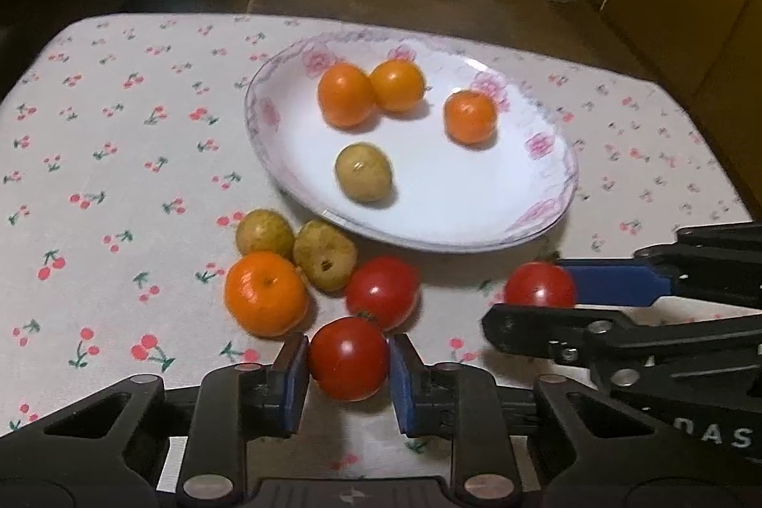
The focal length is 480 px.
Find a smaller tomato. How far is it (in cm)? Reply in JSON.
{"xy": [347, 360], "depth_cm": 14.2}
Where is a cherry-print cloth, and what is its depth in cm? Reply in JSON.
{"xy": [67, 263], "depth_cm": 19.2}
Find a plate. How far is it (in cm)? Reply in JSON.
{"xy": [457, 200], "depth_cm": 25.1}
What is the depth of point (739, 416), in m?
0.074
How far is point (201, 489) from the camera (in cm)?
6.0
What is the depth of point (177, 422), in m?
0.091
